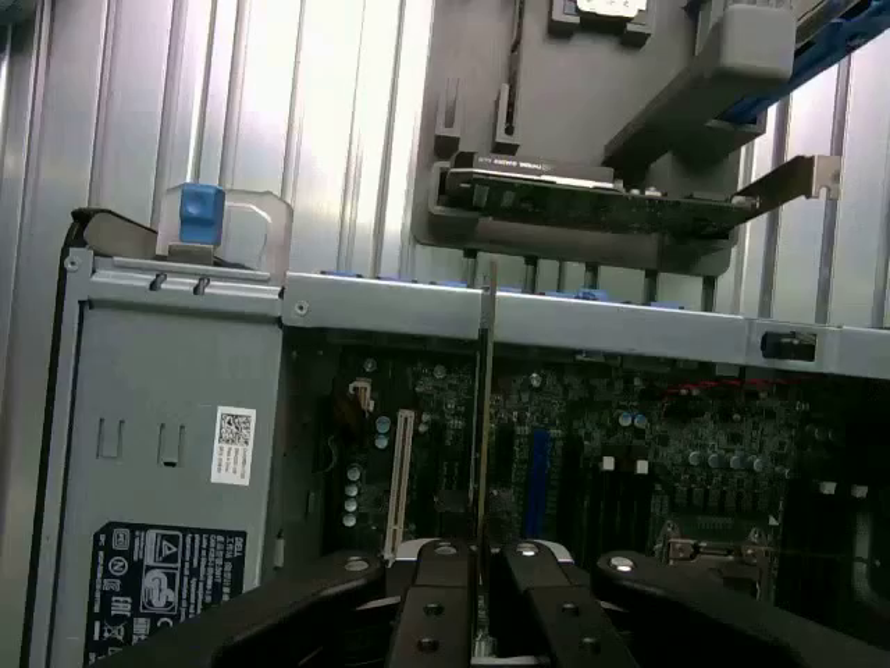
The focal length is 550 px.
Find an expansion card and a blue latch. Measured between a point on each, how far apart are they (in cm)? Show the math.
Expansion card: pixel (600, 202), depth ≈ 28.8 cm
Blue latch: pixel (202, 213), depth ≈ 30.6 cm
Gap across the image ≈ 21.8 cm
Depth gap = 30.6 - 28.8 = 1.8 cm
Straight-line distance = √(gap across the image² + depth gap²) = √(21.8² + 1.8²) = 21.9 cm
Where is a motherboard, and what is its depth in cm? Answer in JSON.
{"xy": [655, 459], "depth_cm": 34.0}
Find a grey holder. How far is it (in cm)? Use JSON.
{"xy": [556, 82], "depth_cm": 34.8}
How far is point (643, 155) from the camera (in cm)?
32.5
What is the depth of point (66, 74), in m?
0.341
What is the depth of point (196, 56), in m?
0.344
